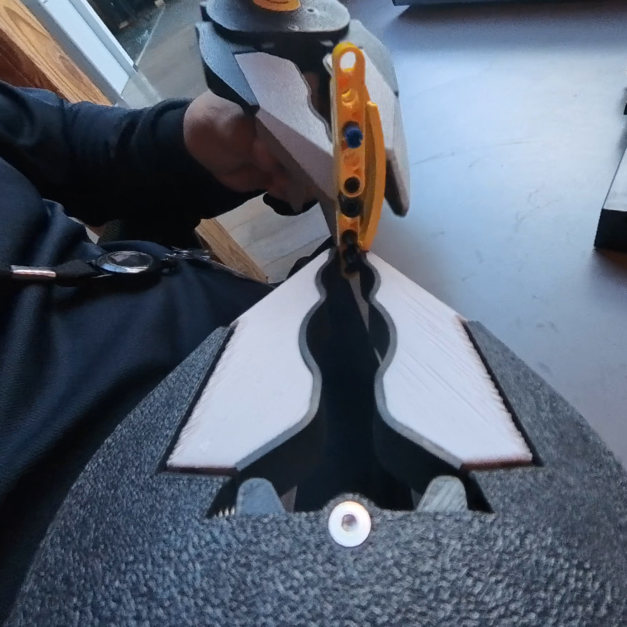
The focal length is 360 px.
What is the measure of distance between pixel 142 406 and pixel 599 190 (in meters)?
0.22

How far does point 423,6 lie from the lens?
39.2cm

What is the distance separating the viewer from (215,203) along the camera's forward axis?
13.05 inches

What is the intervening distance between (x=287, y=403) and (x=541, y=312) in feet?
0.44

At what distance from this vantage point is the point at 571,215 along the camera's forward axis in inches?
6.74

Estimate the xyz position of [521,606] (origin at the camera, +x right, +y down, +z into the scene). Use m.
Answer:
(0.026, 0.035, 0.044)

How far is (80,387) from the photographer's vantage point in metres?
0.16

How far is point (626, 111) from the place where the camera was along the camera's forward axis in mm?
176

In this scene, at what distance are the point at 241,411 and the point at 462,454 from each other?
1.67 inches

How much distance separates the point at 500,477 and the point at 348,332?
0.14 metres

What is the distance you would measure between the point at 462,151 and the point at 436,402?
21.8 cm

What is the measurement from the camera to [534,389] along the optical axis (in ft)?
0.24

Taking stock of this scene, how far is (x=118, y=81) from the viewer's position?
4.12 m

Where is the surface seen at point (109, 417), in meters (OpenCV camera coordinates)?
(-0.078, 0.040, 0.157)

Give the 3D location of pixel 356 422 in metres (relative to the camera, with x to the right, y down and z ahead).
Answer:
(0.021, 0.049, 0.168)

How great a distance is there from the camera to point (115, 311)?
0.19 m

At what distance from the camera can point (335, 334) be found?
0.649 ft
